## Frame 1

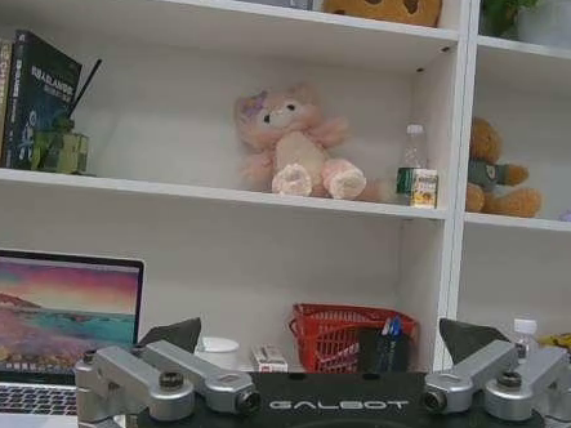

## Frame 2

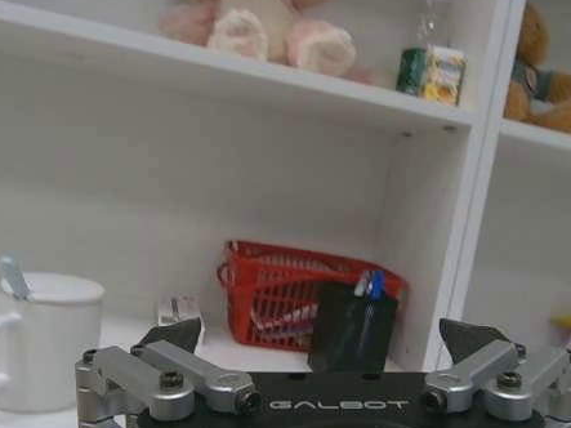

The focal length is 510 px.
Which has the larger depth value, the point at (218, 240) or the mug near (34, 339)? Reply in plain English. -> The more distant is the point at (218, 240).
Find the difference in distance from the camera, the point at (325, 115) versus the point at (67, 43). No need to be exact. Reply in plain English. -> 0.18 m farther.
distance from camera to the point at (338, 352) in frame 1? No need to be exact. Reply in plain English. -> The point at (338, 352) in frame 1 sits about 1.00 m away.
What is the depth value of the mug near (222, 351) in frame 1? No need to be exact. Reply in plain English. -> 0.77 m.
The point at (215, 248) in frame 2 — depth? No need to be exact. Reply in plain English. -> Maybe 0.80 m.
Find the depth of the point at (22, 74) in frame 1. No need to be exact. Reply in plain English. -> Roughly 0.92 m.
